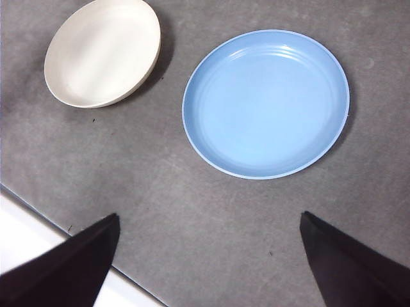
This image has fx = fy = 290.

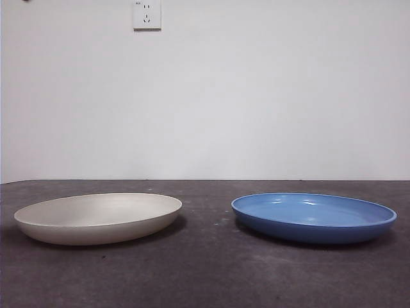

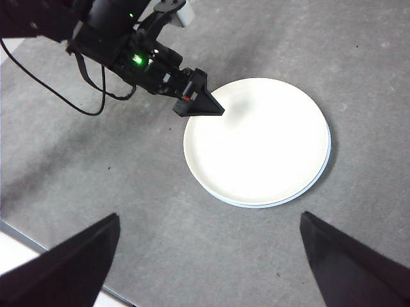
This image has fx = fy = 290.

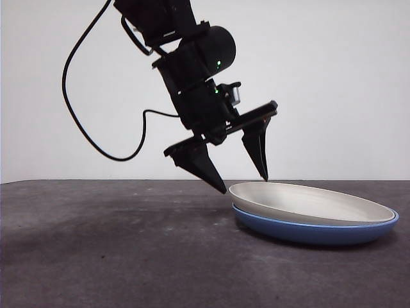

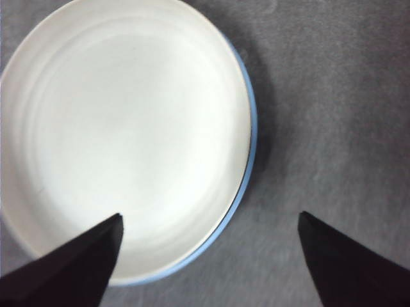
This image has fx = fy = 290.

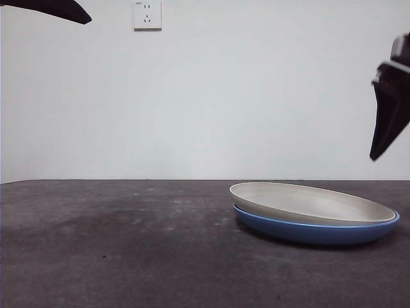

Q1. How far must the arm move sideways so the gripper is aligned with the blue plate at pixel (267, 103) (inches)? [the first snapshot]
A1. 2.9 inches to the right to line up with the blue plate at pixel (267, 103).

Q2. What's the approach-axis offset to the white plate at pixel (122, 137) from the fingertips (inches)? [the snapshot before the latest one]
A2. 4.6 inches.

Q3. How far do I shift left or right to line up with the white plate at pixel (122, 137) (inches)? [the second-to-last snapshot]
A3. Maybe 2.8 inches to the left.

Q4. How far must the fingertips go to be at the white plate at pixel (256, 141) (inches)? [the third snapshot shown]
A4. Something like 12.7 inches.

